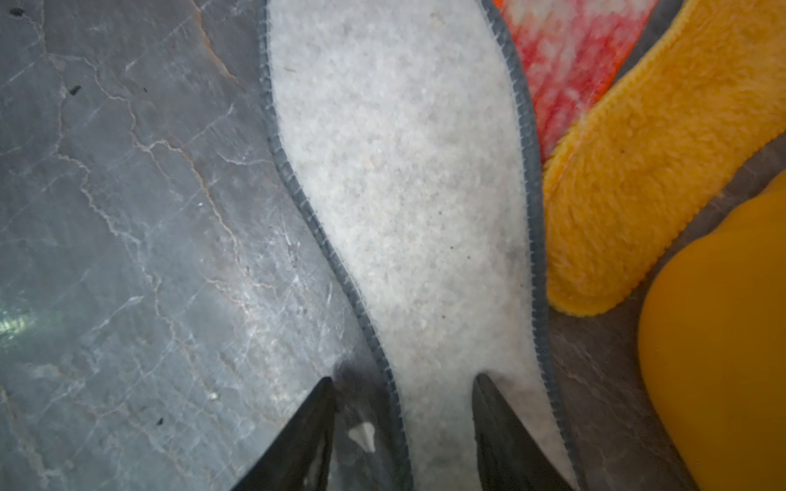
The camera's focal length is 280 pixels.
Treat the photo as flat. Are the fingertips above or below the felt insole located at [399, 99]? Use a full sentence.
The fingertips appear below the felt insole located at [399, 99] in the photo.
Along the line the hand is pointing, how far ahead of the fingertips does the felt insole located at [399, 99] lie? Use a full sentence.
Along where the gripper points, the separation between its tips and the felt insole located at [399, 99] is 44 mm.
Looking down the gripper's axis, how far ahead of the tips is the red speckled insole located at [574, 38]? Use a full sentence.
The gripper's remaining advance to be level with the red speckled insole located at [574, 38] is 65 mm.
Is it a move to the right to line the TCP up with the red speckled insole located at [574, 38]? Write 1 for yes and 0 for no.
1
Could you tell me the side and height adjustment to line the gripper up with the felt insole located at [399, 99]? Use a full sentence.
For a straight-on approach to the felt insole located at [399, 99], shift the end effector 1 mm left and 85 mm up.
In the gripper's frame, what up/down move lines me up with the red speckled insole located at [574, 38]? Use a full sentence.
The gripper's vertical error to the red speckled insole located at [574, 38], expressed in its own frame, is 105 mm up.
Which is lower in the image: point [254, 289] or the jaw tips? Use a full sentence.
In the image, the jaw tips appear lower than point [254, 289].
